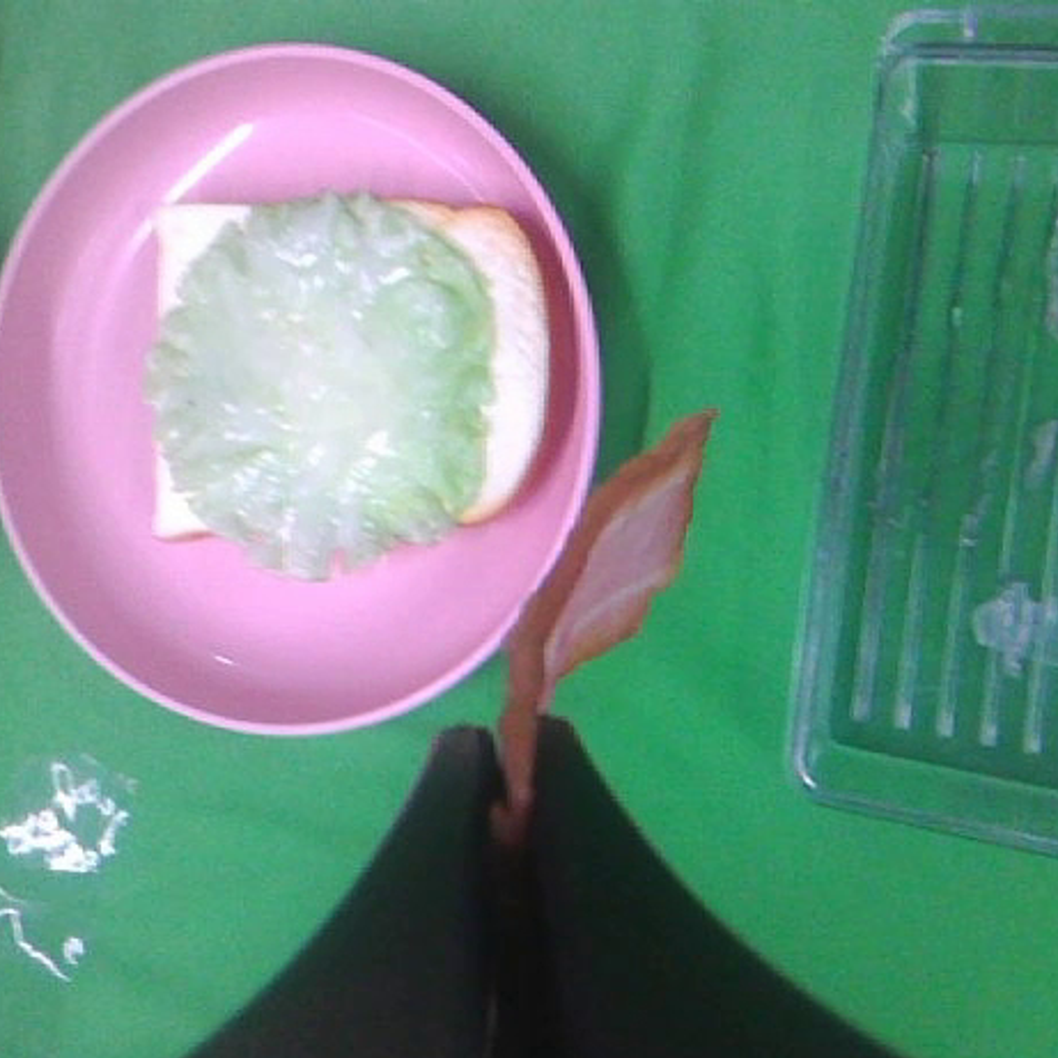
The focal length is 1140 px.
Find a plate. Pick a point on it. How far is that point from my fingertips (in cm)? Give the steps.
Where the fingertips would meet: pixel (484, 808), depth ≈ 12.0 cm
Plate: pixel (47, 391), depth ≈ 39.0 cm
Ahead = object depth − fingertip depth = 39.0 − 12.0 = 27.0 cm
Right of the fingertips ≈ -14.7 cm
Down from the fingertips ≈ -7.1 cm
Distance = √(ahead² + right² + down²) = √(27.0² + (-14.7)² + (-7.1)²) = 31.6 cm
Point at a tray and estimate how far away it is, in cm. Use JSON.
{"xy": [1033, 437], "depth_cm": 31.4}
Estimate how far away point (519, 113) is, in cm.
36.0
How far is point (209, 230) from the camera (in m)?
0.363
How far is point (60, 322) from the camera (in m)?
0.390
